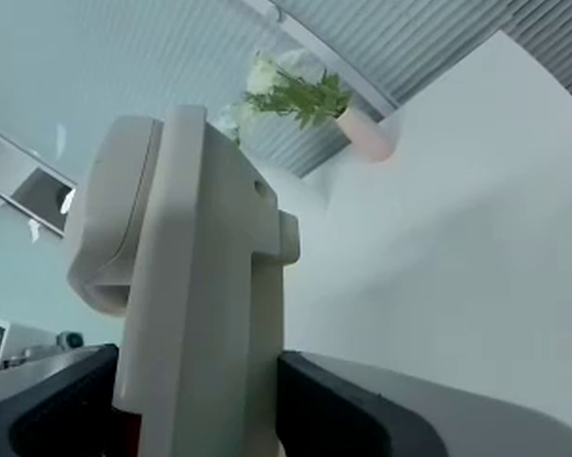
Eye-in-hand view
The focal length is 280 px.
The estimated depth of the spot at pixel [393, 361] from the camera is 33.5 cm.
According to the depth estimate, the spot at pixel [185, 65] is 59.7 cm from the camera.
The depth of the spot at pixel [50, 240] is 155.2 cm.
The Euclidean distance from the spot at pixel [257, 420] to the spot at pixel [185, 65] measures 72.0 cm.
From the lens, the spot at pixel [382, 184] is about 52.0 cm away.
